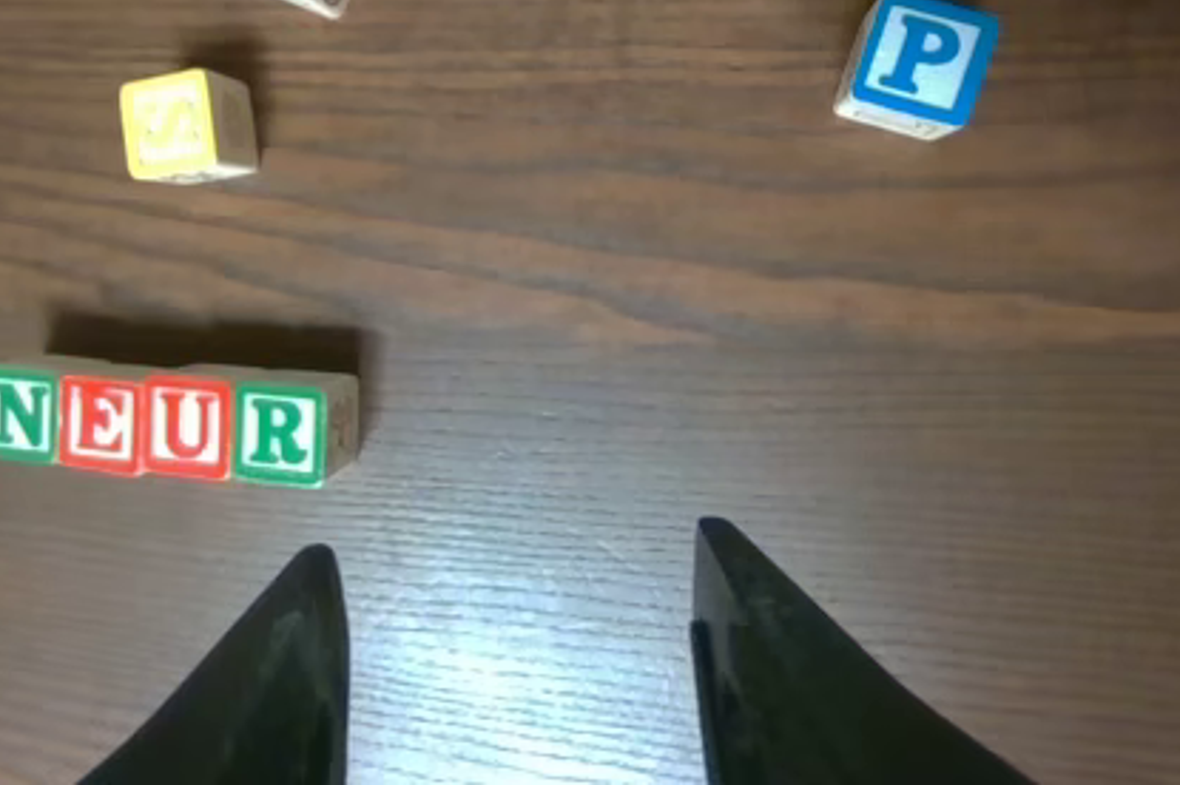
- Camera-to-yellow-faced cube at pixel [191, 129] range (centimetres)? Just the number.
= 28.3
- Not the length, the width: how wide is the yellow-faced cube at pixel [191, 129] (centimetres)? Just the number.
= 3.8
